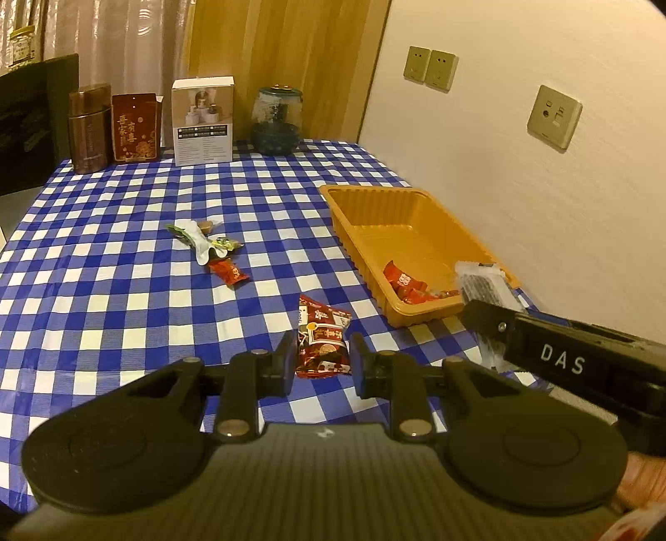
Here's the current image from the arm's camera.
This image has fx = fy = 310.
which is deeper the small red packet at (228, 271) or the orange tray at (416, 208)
orange tray

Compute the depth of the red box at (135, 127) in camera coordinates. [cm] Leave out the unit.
53.8

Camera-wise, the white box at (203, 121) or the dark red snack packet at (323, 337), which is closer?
dark red snack packet

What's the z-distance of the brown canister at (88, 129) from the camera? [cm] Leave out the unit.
47.6

